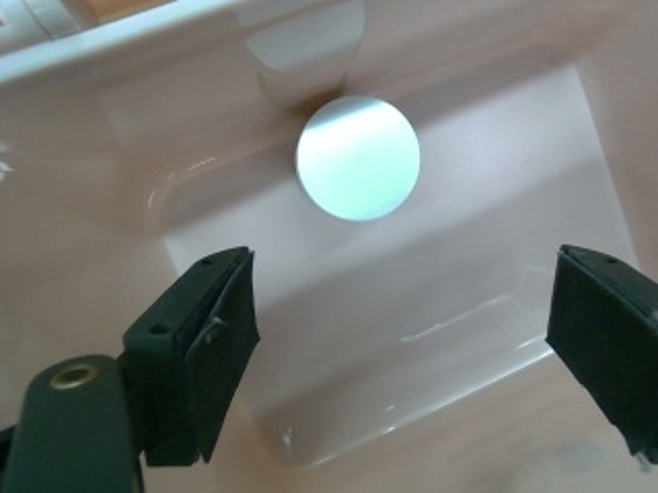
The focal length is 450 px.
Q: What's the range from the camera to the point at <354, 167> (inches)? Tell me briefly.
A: Looks like 5.5 inches.
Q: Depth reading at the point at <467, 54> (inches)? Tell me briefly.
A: About 7.6 inches from the camera.
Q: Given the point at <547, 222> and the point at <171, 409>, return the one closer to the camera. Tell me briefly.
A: The point at <171, 409>, by the look of it.
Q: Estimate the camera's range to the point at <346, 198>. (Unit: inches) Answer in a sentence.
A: The camera is 5.6 inches from the point at <346, 198>.
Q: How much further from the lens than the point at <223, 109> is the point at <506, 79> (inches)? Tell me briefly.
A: by 2.1 inches
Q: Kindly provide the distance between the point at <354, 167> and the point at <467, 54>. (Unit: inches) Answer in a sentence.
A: I get 3.8 inches.
